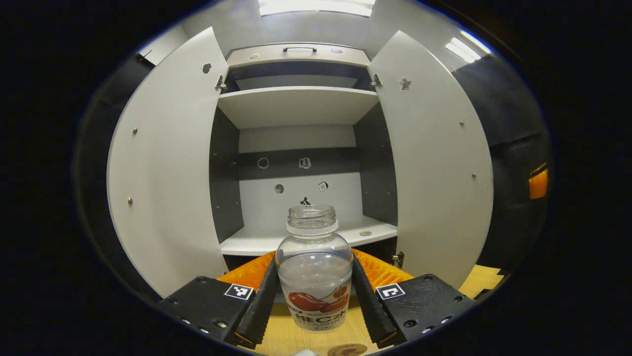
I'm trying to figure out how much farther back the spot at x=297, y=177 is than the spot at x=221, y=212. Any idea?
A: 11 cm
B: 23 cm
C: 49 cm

B: 23 cm

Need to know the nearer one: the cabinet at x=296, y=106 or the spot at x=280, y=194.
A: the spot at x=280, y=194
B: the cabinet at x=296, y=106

B: the cabinet at x=296, y=106

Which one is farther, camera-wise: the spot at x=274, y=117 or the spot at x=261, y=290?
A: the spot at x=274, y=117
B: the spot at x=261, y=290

A: the spot at x=274, y=117

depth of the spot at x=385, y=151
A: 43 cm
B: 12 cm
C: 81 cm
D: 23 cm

A: 43 cm

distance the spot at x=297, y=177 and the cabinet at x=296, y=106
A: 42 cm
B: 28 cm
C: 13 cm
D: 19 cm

B: 28 cm

